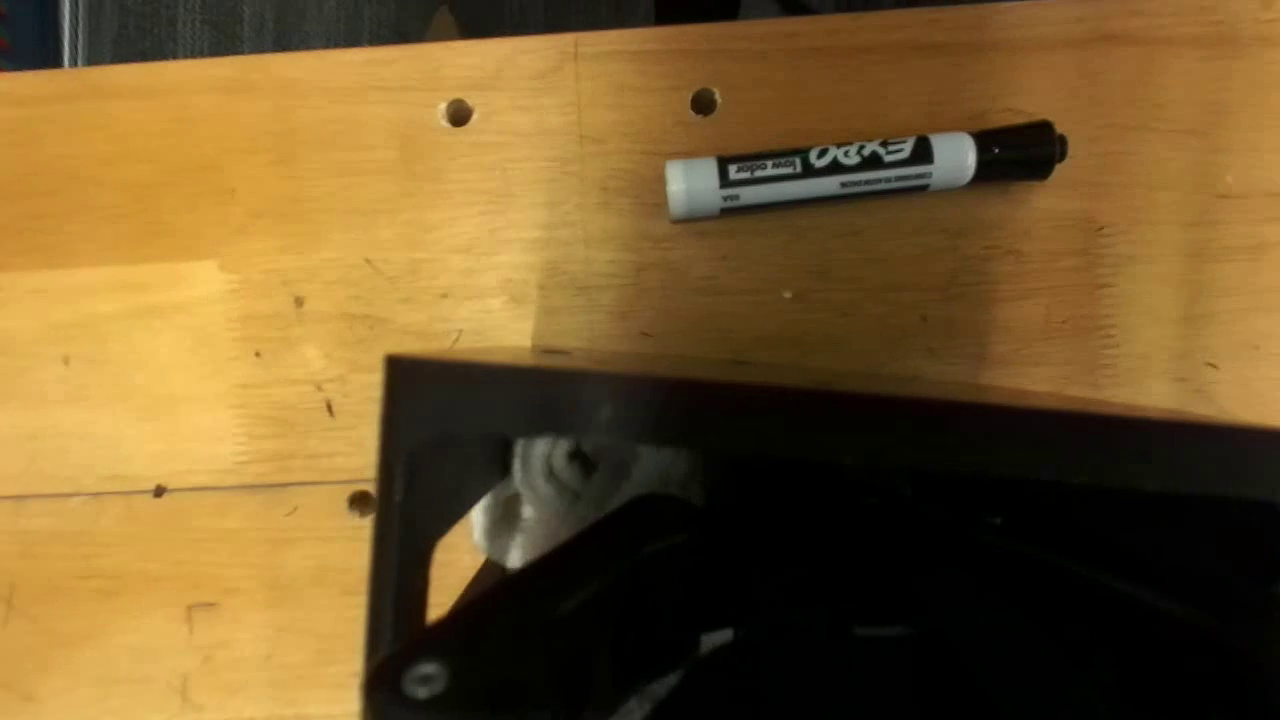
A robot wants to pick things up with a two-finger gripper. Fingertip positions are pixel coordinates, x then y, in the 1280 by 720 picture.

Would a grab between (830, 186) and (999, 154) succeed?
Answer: No

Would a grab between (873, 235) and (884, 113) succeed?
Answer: Yes

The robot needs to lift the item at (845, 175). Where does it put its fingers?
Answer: [[851, 114], [862, 238]]

